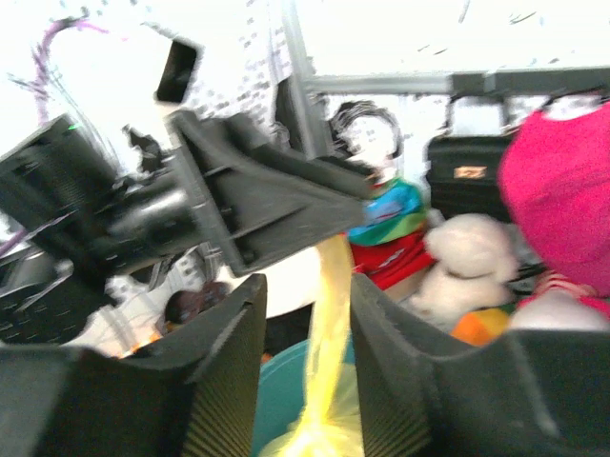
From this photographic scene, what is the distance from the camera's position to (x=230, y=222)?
7.45 inches

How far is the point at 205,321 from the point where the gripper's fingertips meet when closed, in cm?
6.1

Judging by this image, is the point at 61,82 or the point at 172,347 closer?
the point at 172,347

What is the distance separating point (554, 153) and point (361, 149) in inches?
18.78

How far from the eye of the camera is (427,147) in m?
0.648

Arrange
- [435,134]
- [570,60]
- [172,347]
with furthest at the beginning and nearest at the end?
[435,134] > [570,60] > [172,347]

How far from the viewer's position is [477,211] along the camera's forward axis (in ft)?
2.079

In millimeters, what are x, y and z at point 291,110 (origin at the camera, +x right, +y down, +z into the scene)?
(-37, -296, 890)

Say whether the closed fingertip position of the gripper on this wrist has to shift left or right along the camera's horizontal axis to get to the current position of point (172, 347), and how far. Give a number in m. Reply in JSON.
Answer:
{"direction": "left", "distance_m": 0.028}

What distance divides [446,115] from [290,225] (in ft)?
1.713

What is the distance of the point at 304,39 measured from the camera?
808mm

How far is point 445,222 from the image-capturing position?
65.5 cm

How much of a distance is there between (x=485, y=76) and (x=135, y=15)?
0.571 m

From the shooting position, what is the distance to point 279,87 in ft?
2.773

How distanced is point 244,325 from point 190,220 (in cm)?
12.7

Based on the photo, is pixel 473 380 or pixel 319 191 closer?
pixel 473 380

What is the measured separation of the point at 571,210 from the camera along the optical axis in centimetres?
45.1

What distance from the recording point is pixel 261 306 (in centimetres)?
13.2

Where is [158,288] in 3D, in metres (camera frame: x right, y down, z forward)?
(-0.316, 0.116, 0.789)

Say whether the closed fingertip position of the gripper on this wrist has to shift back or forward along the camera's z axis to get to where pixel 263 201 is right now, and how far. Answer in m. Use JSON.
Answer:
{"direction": "forward", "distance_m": 0.036}

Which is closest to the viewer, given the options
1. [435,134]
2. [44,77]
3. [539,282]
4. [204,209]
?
[204,209]

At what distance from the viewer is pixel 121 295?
0.738 m

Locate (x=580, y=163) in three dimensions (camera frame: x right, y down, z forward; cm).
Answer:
(30.8, -7.9, 41.0)

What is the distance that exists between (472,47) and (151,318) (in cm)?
79.3

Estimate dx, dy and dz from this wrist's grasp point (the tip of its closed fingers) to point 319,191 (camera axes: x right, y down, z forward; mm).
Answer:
(7, -39, 33)

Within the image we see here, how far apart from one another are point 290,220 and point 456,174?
0.510 meters

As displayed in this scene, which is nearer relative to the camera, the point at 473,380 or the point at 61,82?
the point at 473,380
